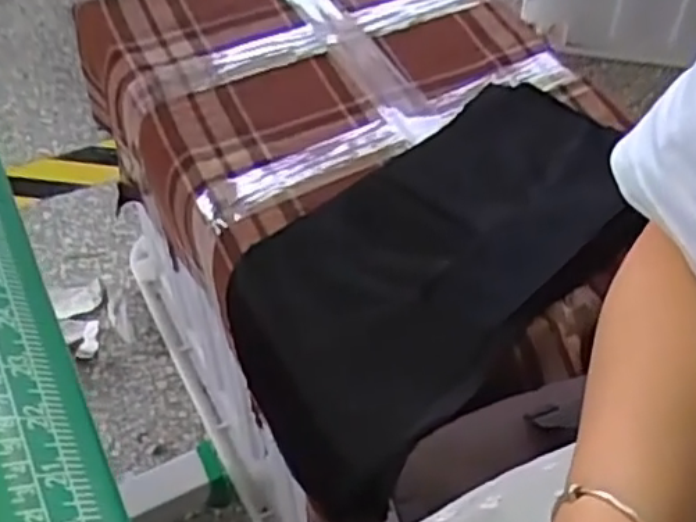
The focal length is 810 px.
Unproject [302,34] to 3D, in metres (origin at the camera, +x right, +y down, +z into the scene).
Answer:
(-0.052, -0.266, 0.969)

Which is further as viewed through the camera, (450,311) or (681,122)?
(450,311)

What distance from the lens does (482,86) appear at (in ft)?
2.945

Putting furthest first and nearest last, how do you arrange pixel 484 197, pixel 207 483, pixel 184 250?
pixel 207 483 → pixel 184 250 → pixel 484 197

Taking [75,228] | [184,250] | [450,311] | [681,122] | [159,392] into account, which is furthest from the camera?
[75,228]

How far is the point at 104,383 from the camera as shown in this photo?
1214 mm

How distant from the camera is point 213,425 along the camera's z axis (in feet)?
3.772

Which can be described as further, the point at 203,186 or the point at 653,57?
the point at 653,57

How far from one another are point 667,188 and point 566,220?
1.332 feet

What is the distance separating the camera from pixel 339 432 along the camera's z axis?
2.093 feet

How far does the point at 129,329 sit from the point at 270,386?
2.288 feet

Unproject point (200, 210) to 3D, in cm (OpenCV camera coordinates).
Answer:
(-14.0, -4.8, 79.4)

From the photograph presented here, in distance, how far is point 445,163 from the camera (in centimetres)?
82.1

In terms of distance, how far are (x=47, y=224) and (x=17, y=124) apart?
0.361 m

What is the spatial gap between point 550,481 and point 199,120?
0.571 metres

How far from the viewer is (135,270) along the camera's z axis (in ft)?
4.484

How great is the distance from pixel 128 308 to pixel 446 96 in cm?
66.2

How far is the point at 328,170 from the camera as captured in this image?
0.808 metres

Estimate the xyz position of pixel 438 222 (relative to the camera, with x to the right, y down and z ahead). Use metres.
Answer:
(0.083, -0.035, 0.738)

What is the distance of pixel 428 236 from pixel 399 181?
0.307 ft

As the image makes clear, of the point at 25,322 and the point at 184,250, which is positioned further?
the point at 184,250

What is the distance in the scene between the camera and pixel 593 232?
69.3cm

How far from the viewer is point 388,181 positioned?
793 mm
